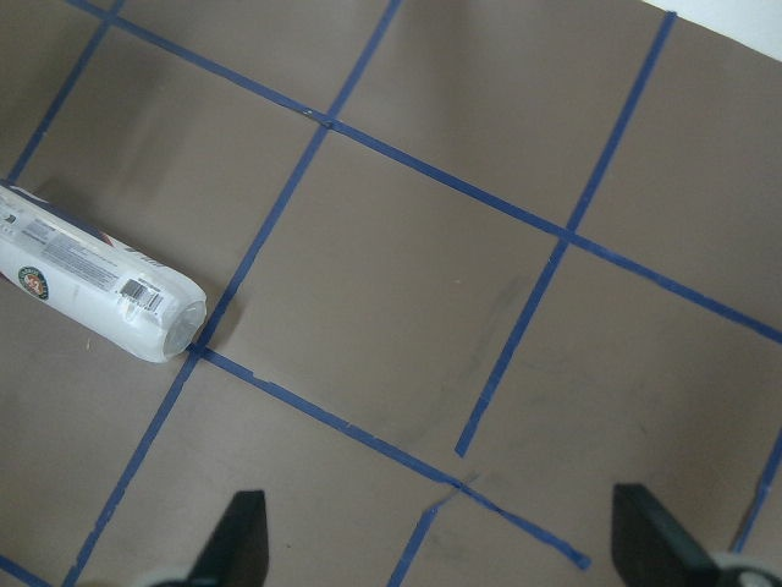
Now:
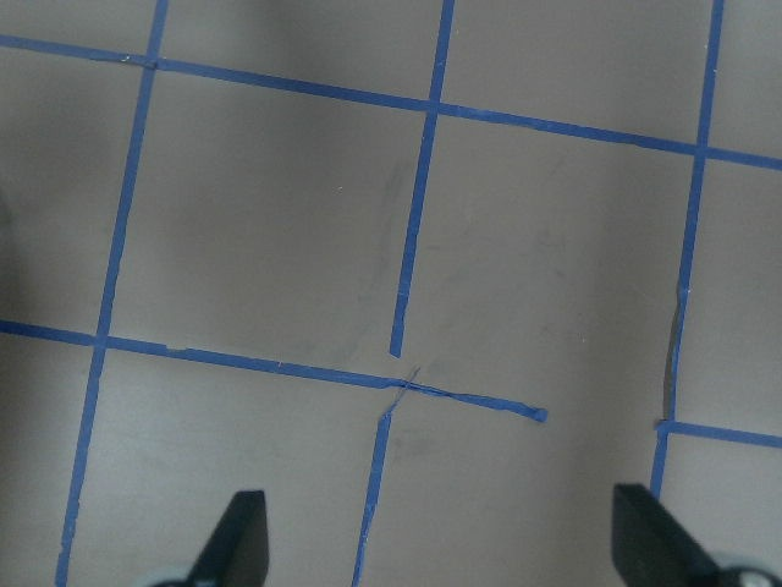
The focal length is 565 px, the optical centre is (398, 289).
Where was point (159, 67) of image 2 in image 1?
[333, 128]
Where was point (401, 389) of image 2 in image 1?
[454, 489]
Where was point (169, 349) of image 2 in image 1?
[254, 377]
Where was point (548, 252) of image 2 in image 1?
[636, 405]
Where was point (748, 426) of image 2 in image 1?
out of view
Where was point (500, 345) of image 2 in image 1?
[563, 480]
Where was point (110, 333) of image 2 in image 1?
[208, 345]
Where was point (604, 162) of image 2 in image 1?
[715, 336]
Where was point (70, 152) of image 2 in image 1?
[232, 175]
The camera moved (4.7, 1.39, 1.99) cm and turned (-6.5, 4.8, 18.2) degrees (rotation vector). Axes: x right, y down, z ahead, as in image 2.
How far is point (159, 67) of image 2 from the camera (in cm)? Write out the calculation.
In image 1: (333, 128)
Lens distortion: small
With the camera's turn undone = (333, 128) rotated by (6.5, -4.8, -18.2) degrees = (221, 92)
Shift in x = 221 - 159 = 62 px
Pixels from centre = 221 - 398 = -177 px
Depth = (focal length * move right - pixels from centre * move ahead) / shift = (565 * 4.7 - (-177) * 1.99) / 62 = (2655.5 - (-352.23)) / 62 = 3007.73 / 62 = 48.5 cm
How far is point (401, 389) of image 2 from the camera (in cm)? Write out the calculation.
In image 1: (454, 489)
Lens distortion: small
With the camera's turn undone = (454, 489) rotated by (6.5, -4.8, -18.2) degrees = (454, 400)
Shift in x = 454 - 401 = 53 px
Pixels from centre = 454 - 398 = 56 px
Depth = (focal length * move right - pixels from centre * move ahead) / shift = (565 * 4.7 - 56 * 1.99) / 53 = (2655.5 - 111.44) / 53 = 2544.06 / 53 = 48.0 cm
